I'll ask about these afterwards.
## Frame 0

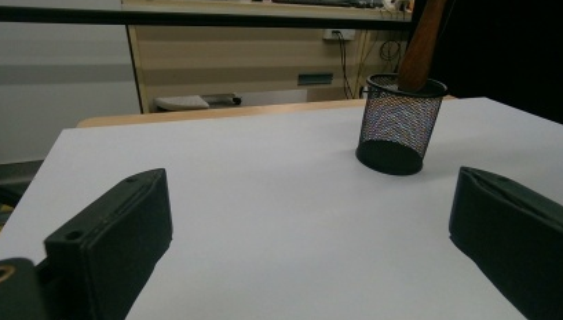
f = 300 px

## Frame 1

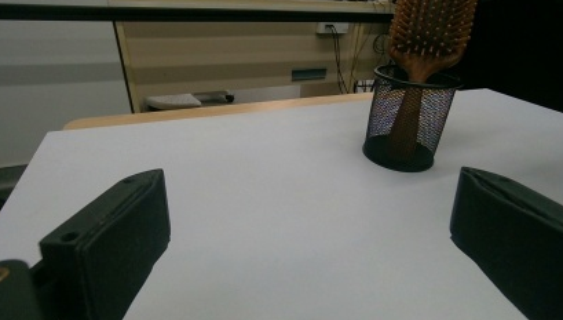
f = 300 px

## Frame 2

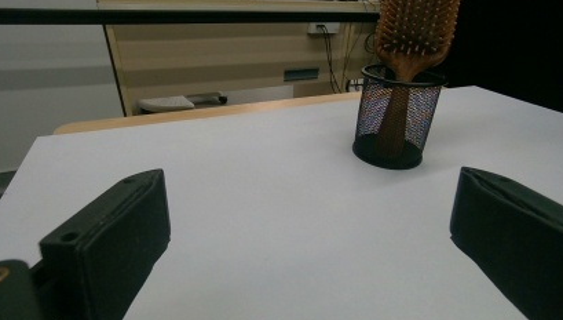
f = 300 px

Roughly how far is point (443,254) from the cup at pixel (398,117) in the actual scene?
~142 mm
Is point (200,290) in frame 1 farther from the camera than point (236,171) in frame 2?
no
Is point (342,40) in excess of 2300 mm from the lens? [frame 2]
no
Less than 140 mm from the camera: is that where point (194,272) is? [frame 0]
no
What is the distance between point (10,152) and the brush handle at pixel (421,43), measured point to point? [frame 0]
~1581 mm
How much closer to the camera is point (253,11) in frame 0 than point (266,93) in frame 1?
613 mm
